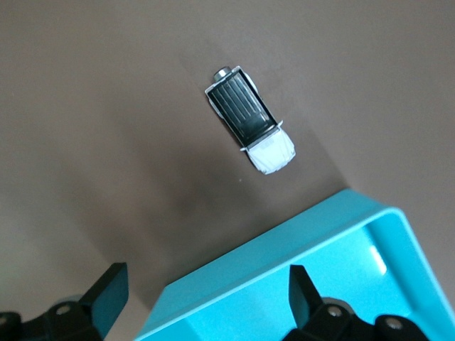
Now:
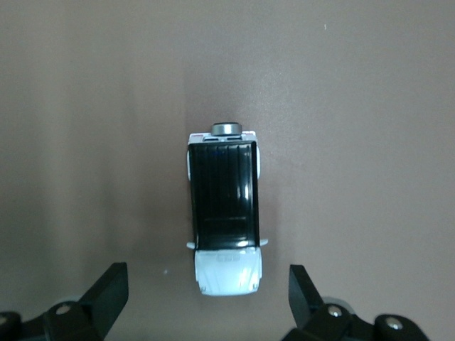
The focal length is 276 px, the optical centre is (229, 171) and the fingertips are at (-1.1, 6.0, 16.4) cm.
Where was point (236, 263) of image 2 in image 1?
[273, 144]
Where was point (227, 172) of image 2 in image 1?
[237, 96]
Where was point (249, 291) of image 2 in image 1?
[291, 157]
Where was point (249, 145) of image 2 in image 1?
[238, 73]
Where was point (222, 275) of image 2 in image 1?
[270, 156]
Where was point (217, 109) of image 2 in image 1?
[210, 67]
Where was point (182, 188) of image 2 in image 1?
[218, 124]
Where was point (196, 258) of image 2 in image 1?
[250, 155]
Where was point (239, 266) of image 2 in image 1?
[276, 145]
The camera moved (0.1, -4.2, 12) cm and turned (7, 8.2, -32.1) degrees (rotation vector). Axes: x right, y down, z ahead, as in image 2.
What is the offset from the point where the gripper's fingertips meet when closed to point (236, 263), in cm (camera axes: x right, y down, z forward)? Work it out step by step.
Match in image 1: (273, 144)
Lens distortion: small
Corrected for the turn = (273, 144) rotated by (-7, -8.2, 32.1) degrees = (233, 193)
Parallax in y = 193 − 263 = -70 px
Pixels from centre = 193 − 171 = 22 px
Depth = (focal length × move down − pixels from centre × move ahead) ÷ parallax = (276 × (-4.2) − 22 × 12) ÷ (-70) = (-1159.2 − 264) ÷ (-70) = -1423.2 ÷ (-70) = 20.3 cm
Right of the camera = (x − centre x) × depth ÷ focal length = (236 − 229) × 20.3 ÷ 276 = 0.5 cm
Down from the camera = (y − centre y) × depth ÷ focal length = (263 − 171) × 20.3 ÷ 276 = 6.8 cm
From the fingertips = (right, down, depth) − fingertips = (0.5, 6.8, 20.3) − (-1.1, 6.0, 16.4) = (1.6, 0.8, 3.9) cm
Between the fingers? no
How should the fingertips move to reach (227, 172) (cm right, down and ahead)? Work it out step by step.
Match in image 1: (237, 96)
Lens distortion: small
Corrected for the turn = (237, 96) rotated by (-7, -8.2, 32.1) degrees = (228, 134)
Parallax in y = 134 − 172 = -38 px
Pixels from centre = 134 − 171 = -37 px
Depth = (focal length × move down − pixels from centre × move ahead) ÷ parallax = (276 × (-4.2) − (-37) × 12) ÷ (-38) = (-1159.2 − (-444)) ÷ (-38) = -715.2 ÷ (-38) = 18.8 cm
Right of the camera = (x − centre x) × depth ÷ focal length = (227 − 229) × 18.8 ÷ 276 = -0.1 cm
Down from the camera = (y − centre y) × depth ÷ focal length = (172 − 171) × 18.8 ÷ 276 = 0.1 cm
From the fingertips = (right, down, depth) − fingertips = (-0.1, 0.1, 18.8) − (-1.1, 6.0, 16.4) = (1.0, -5.9, 2.4) cm
Between the fingers? no
